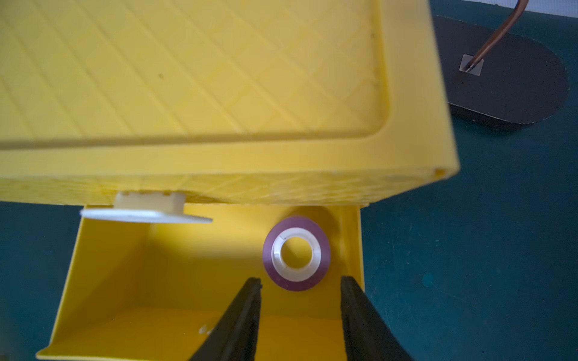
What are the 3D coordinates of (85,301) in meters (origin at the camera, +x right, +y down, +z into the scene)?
(-0.146, 0.082, 0.142)

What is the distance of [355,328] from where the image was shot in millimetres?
70

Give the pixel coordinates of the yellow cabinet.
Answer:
(218, 77)

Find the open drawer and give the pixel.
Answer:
[156, 282]

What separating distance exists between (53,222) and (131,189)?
37.3cm

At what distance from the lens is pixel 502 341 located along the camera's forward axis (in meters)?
0.212

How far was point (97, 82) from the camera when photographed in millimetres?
62

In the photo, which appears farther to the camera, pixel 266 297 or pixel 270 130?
pixel 266 297

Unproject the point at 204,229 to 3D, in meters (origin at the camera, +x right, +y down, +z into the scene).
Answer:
(-0.095, 0.053, 0.216)

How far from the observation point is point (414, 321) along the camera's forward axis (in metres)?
0.224

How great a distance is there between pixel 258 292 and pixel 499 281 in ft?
0.927

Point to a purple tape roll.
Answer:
(296,284)

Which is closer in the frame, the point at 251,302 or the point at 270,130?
the point at 270,130

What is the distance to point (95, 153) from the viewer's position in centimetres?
5.0

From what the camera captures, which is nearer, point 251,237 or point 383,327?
point 383,327

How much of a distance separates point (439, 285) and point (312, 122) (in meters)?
0.269

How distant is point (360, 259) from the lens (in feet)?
0.466

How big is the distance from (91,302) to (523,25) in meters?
0.576

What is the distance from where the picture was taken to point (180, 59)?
0.061m

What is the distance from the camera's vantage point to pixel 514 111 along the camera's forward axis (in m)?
0.243
